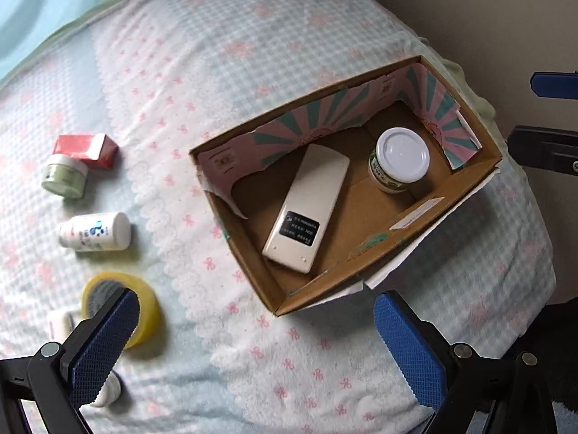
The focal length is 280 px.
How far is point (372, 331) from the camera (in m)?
0.288
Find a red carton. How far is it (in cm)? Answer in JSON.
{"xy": [88, 150], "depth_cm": 33.5}
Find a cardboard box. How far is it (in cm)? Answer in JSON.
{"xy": [249, 272], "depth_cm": 22.6}
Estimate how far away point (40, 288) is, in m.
0.326
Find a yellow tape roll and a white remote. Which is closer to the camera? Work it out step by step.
Yellow tape roll: pixel (147, 320), depth: about 28.5 cm
White remote: pixel (306, 213), depth: about 31.4 cm
Depths: 28.5 < 31.4
Closer: yellow tape roll
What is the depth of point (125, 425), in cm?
26.8
